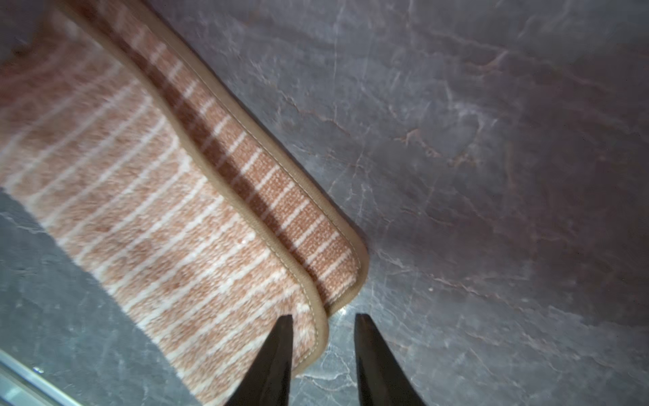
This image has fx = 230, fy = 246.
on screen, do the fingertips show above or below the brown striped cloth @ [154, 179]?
In the picture, the fingertips are below the brown striped cloth @ [154, 179].

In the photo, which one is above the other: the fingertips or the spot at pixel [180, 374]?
The fingertips appear above the spot at pixel [180, 374] in the photo.

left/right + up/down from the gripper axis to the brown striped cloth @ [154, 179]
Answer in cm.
The sideways and vertical offset from the gripper's axis to the brown striped cloth @ [154, 179] is 10.7 centimeters to the left and 3.4 centimeters up.

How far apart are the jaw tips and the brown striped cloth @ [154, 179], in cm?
The brown striped cloth @ [154, 179] is 13.4 centimeters away.

